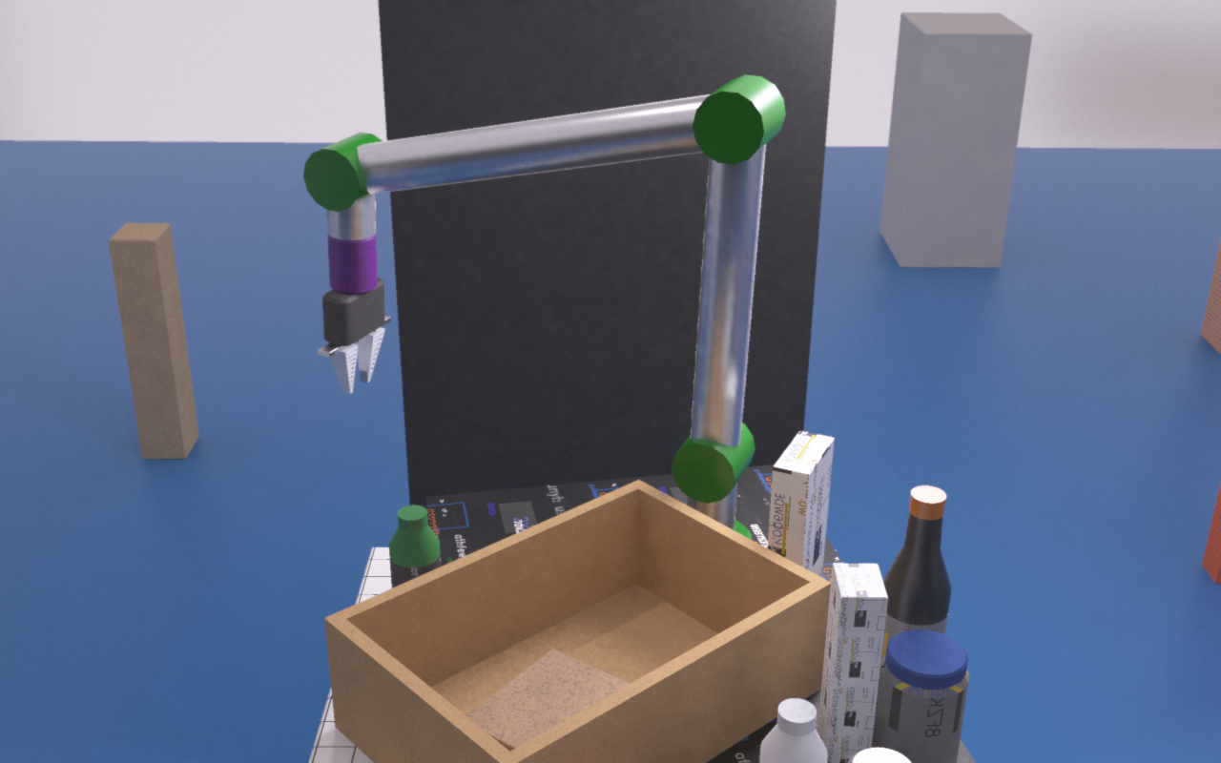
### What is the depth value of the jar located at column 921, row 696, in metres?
~1.11 m

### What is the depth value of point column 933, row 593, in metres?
~1.19 m

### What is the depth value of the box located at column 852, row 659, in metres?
~1.11 m

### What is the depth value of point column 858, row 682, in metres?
~1.12 m

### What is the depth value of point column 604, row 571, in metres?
~1.41 m

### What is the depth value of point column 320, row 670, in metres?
~2.44 m

